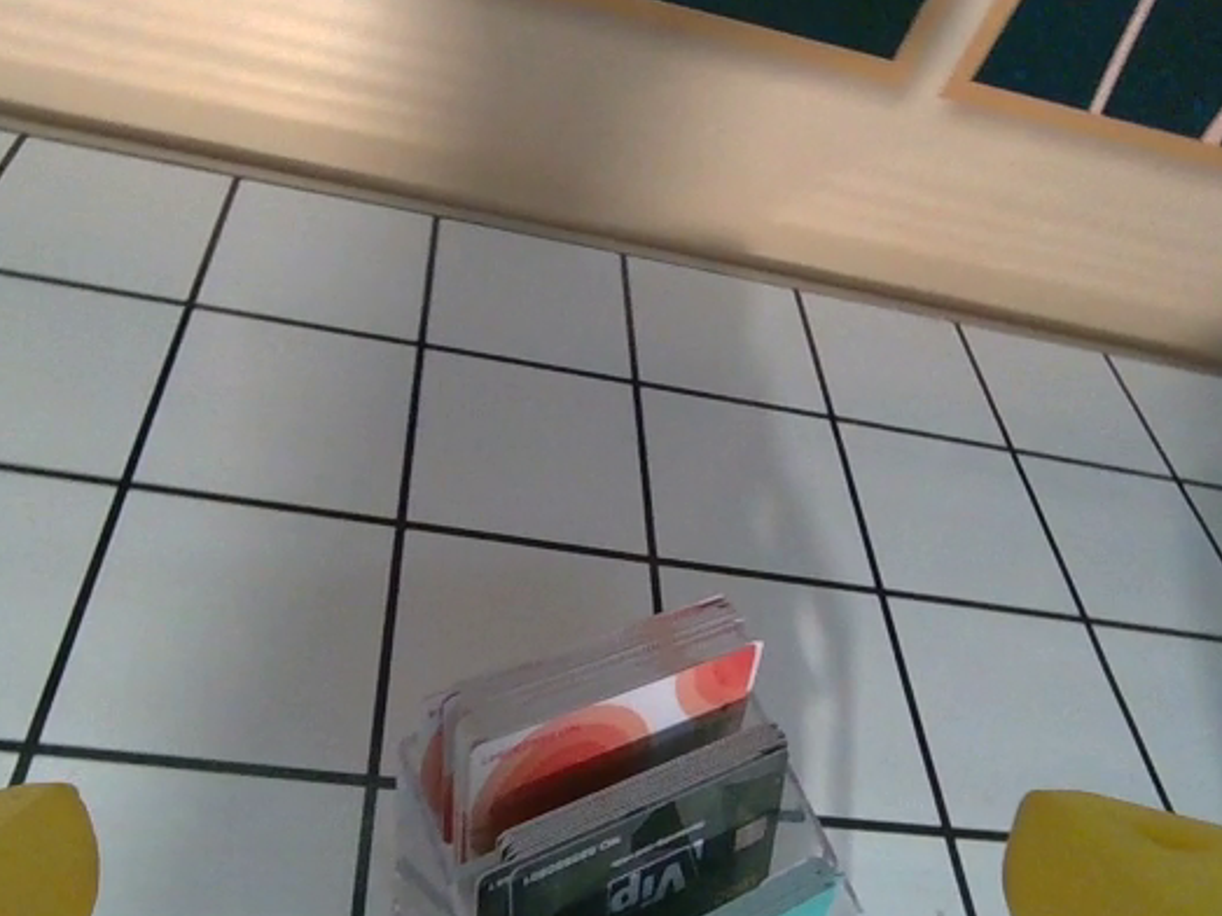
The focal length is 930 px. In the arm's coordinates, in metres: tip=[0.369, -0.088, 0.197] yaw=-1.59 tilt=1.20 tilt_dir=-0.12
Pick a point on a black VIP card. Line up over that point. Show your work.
Black VIP card: at (589, 900)
Going straight down, the gripper lands: below the image
Error right in the image: about 0.047 m
Error up in the image: about 0.041 m
Image right, in the arm's axes = (cos(yaw), sin(yaw)) = (cos(-1.59), sin(-1.59)) = (-0.019, -1.000)
Image up, in the arm's axes = (-sin(yaw), cos(yaw)) = (1.000, -0.019)
Move = error right * image right + error up * image up = 0.047 * (-0.019, -1.000) + 0.041 * (1.000, -0.019) = (0.040, -0.048) m
Goal = tip + move = (0.369, -0.088) + (0.040, -0.048) = (0.409, -0.136) m
Length of the move = sqrt(0.040^2 + (-0.048)^2) = 0.062 m
Lined up before moving (within 0.02 m)? 0.062 >= 0.02, so no
